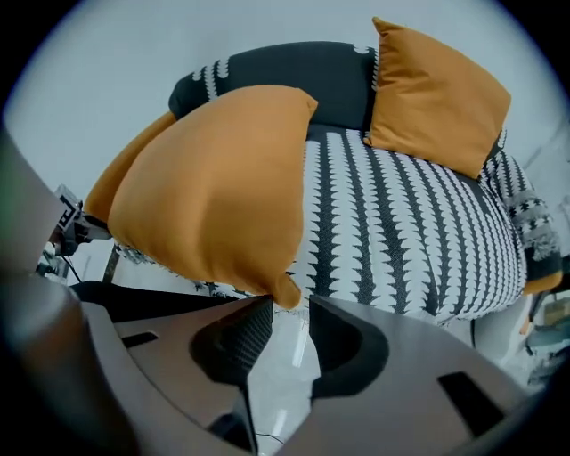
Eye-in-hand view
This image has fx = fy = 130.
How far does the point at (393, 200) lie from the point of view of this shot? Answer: 21.2 cm.
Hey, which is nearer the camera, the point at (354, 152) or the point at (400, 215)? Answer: The point at (400, 215).
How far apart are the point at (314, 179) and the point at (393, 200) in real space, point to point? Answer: 15.6 cm.
